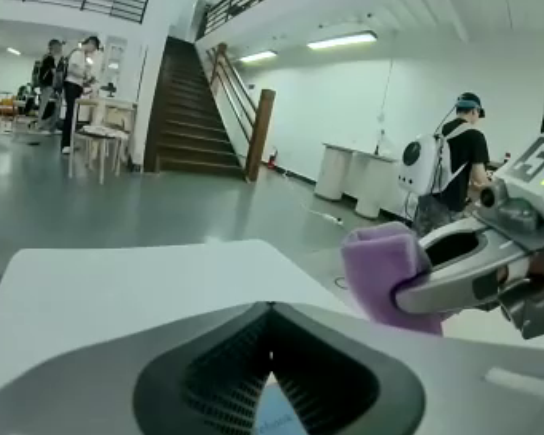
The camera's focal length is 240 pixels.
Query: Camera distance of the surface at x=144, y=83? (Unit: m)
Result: 2.070 m from the camera.
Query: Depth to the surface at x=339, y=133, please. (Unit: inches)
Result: Depth: 124.6 in.
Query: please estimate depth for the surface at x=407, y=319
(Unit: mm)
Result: Its depth is about 170 mm.
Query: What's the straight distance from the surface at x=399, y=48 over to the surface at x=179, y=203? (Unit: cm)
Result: 313.1 cm or so.
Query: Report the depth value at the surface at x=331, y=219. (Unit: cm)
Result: I'd estimate 228.1 cm.
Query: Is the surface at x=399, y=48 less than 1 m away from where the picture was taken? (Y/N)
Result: N
